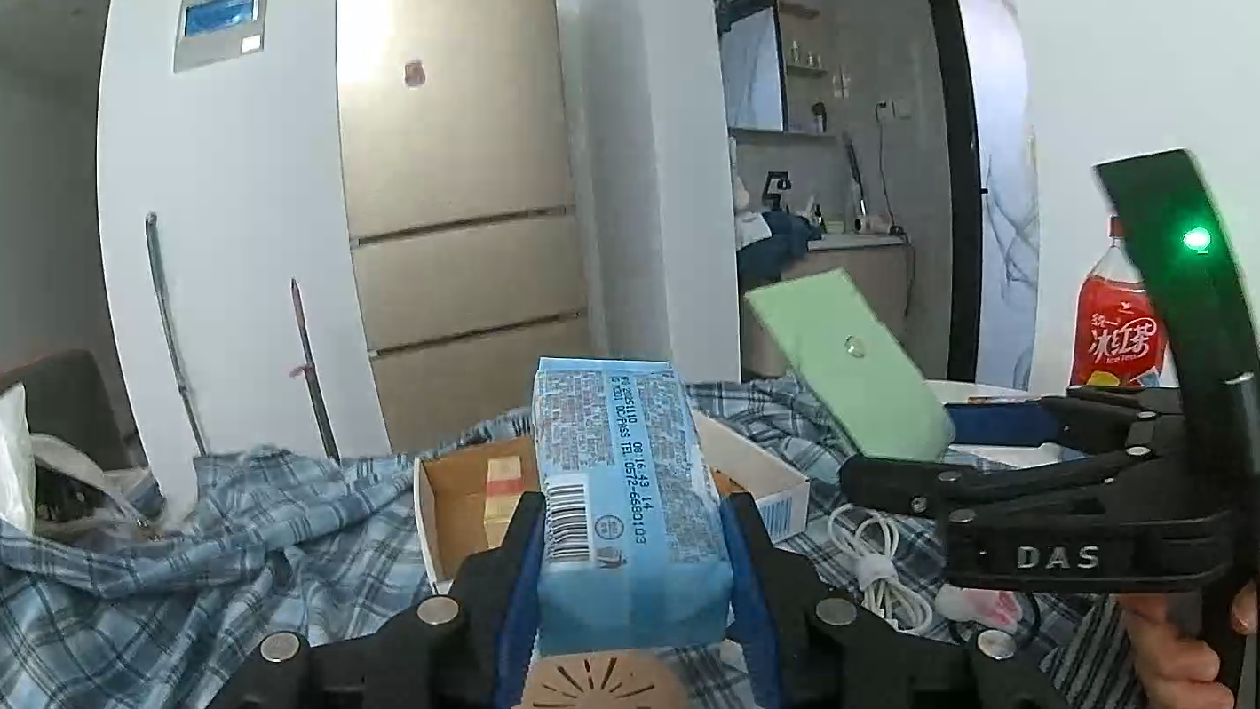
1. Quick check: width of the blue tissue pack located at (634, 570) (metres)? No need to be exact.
0.04 m
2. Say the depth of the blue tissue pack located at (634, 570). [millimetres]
98 mm
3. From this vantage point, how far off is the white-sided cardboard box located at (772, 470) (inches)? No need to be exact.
15 in
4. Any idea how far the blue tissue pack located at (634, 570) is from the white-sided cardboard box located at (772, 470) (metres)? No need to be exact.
0.29 m
